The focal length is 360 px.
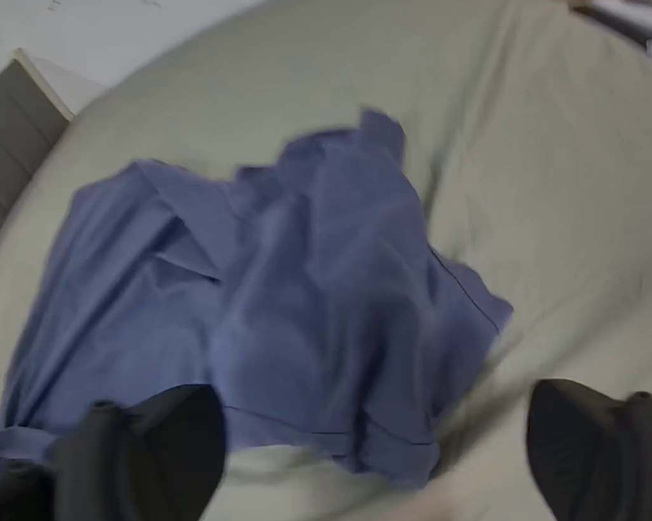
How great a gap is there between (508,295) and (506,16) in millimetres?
399

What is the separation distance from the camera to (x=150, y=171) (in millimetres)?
364

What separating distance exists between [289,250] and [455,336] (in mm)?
118

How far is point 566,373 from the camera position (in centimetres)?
15.7

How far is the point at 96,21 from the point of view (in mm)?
881

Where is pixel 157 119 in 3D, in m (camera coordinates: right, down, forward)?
(-0.313, -0.248, 0.582)

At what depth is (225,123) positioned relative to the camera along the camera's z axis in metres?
0.45

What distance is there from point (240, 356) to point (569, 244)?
21.5 cm

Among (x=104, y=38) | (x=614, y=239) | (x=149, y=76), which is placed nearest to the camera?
(x=614, y=239)

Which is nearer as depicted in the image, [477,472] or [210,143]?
[477,472]

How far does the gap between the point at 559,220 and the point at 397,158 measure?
13.4 cm

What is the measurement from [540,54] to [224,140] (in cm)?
38.2

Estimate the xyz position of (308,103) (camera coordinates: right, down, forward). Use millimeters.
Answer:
(-24, -181, 392)

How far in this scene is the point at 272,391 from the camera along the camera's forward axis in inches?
7.80

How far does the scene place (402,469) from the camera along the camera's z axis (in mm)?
160

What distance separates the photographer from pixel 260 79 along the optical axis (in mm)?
489

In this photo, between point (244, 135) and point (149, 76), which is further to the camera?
point (149, 76)

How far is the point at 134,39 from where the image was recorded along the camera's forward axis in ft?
3.12

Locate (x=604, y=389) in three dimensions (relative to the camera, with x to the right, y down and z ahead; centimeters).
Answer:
(14.2, 7.2, 14.3)

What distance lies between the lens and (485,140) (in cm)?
26.1

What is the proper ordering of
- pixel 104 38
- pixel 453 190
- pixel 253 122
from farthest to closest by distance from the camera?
pixel 104 38, pixel 253 122, pixel 453 190

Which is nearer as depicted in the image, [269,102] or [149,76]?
[269,102]

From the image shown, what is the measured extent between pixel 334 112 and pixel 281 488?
34.1 cm
